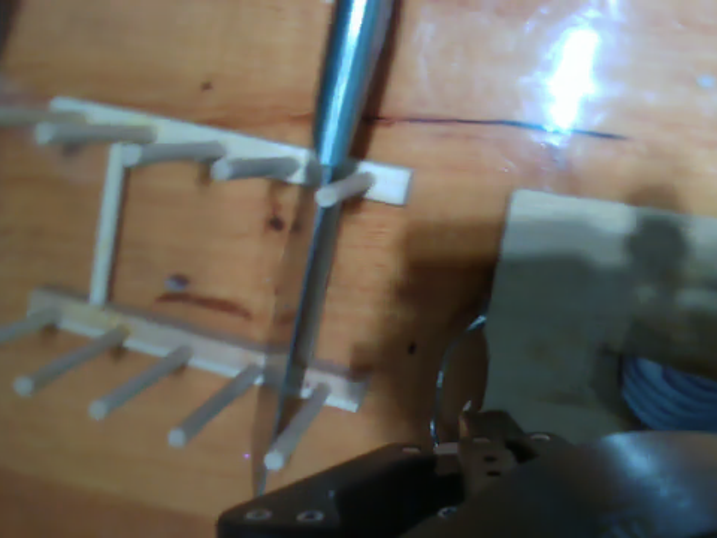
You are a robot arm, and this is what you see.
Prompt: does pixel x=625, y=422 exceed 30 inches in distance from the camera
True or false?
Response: false

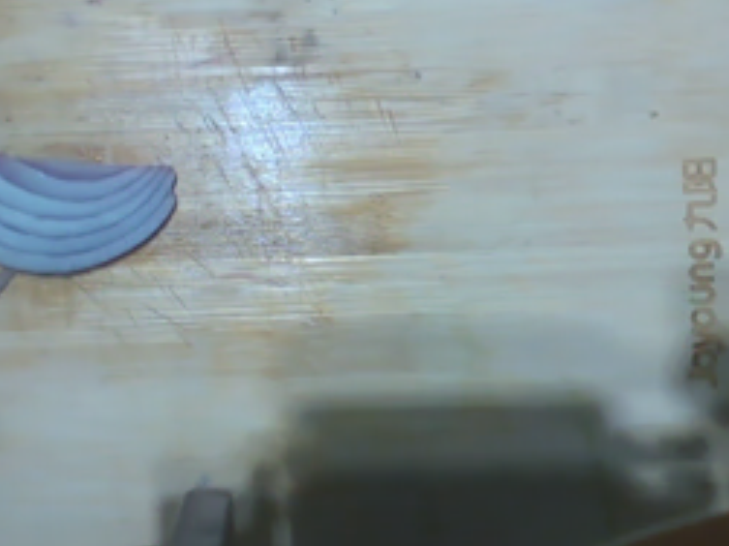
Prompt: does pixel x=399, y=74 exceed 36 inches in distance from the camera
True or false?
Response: false

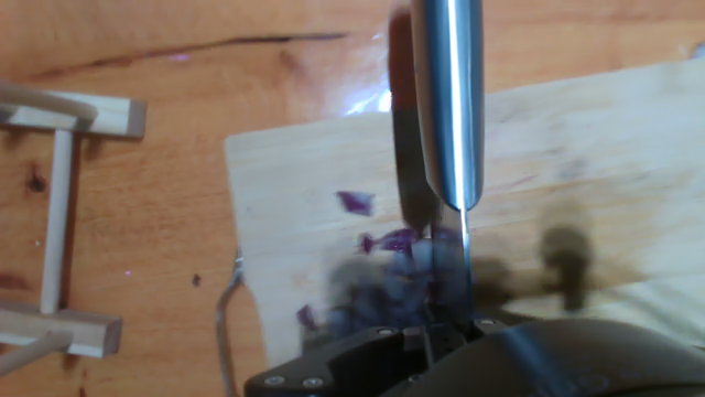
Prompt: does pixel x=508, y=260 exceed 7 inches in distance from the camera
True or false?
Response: true

